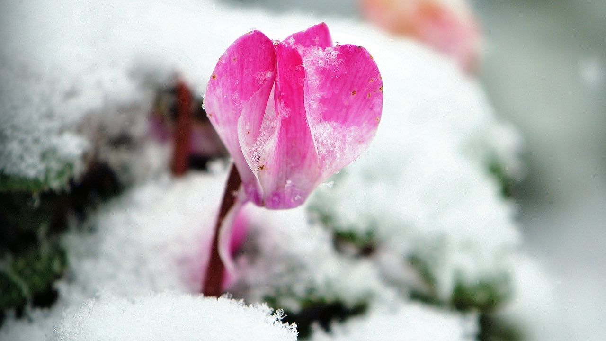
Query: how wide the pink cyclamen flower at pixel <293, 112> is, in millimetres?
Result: 22
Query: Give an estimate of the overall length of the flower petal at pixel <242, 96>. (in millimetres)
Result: 21
